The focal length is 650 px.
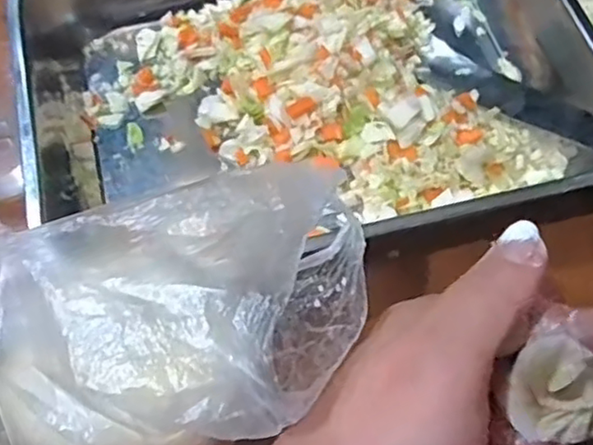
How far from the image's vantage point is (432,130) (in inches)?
11.15

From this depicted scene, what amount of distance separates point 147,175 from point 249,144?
4.9 cm

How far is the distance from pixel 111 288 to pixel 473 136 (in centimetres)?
18.7

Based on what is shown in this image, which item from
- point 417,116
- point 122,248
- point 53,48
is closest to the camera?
point 122,248

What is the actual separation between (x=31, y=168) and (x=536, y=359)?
0.200 m

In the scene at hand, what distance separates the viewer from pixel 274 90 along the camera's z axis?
30.6cm

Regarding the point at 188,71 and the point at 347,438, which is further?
the point at 188,71

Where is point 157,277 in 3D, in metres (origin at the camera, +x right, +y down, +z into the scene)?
(-0.033, 0.013, 0.154)

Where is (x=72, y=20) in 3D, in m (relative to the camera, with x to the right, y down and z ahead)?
(-0.112, -0.101, 0.324)

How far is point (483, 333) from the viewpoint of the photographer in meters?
0.167

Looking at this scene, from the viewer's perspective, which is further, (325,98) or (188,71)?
(188,71)

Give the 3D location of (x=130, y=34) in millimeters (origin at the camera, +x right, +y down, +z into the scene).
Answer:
(-86, -98, 336)

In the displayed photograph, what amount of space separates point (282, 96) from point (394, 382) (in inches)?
6.82

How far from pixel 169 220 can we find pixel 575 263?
0.676 ft

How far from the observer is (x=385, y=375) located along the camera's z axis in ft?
0.543

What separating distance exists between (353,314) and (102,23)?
229mm

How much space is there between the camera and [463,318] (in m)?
0.168

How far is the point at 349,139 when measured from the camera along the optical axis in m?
0.293

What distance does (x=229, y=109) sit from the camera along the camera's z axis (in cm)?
31.1

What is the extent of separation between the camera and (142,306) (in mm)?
150

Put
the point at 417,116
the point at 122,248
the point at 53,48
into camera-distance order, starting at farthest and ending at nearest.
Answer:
1. the point at 53,48
2. the point at 417,116
3. the point at 122,248

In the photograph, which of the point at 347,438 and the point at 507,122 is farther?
the point at 507,122

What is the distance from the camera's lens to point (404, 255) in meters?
0.286
